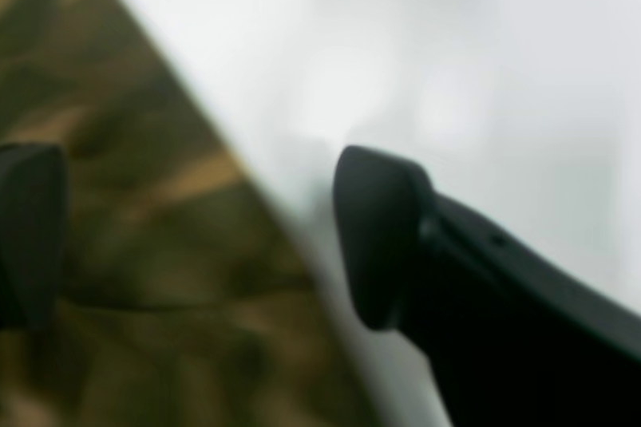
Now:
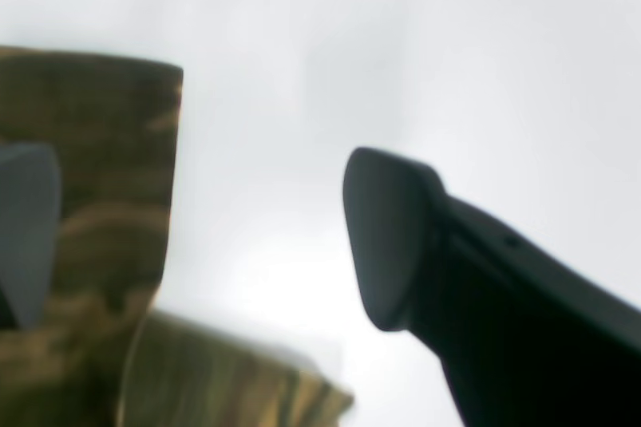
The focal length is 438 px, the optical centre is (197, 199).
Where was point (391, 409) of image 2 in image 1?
out of view
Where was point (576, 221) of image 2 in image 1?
out of view
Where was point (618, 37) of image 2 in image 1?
out of view
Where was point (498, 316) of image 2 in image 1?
on the gripper
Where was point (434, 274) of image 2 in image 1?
on the gripper
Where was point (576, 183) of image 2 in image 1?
out of view
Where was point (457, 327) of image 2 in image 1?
on the gripper
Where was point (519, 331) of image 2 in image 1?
on the gripper
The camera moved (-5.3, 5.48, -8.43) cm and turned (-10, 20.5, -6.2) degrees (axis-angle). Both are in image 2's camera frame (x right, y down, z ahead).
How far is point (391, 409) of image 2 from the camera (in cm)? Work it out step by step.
Match in image 1: out of view, so can't triangulate
Depth ≈ 22.1 cm
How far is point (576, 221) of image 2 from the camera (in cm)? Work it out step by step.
Match in image 1: out of view, so can't triangulate
Depth ≈ 24.0 cm
